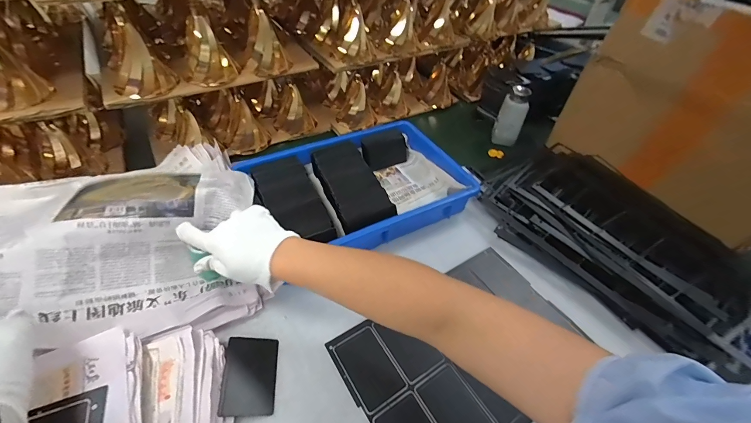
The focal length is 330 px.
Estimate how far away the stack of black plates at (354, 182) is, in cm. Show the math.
Opposite edges: (331, 145), (372, 224)
True span ≈ 15.8 cm
Apparent span = √((372 − 331)² + (224 − 145)²) = 89 px
Distance = focal length × true span ÷ apparent span = 330 × 15.8 ÷ 89 = 58.6 cm
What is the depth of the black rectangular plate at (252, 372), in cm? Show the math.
Opposite edges: (248, 337), (248, 417)
True span ≈ 9.4 cm
Apparent span = 417 − 337 = 80 px
Distance = focal length × true span ÷ apparent span = 330 × 9.4 ÷ 80 = 38.8 cm
